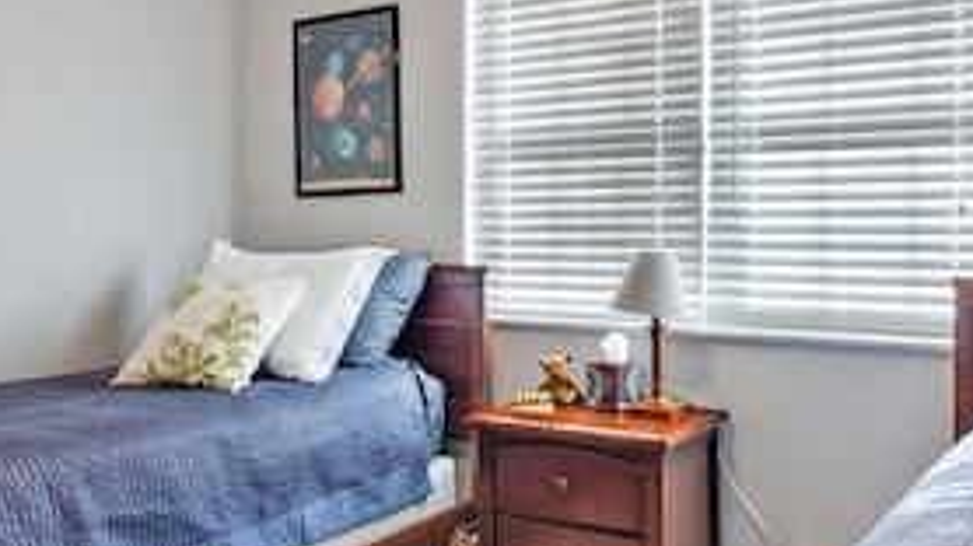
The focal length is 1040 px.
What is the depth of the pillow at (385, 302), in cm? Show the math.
Endpoints: (415, 252), (360, 367)
Real size ≈ 38.8 cm
Size in the image = √((415 − 360)² + (367 − 252)²) = 127 px
Depth = focal length × real size / size in the image = 1040 × 38.8 / 127 = 317.7 cm
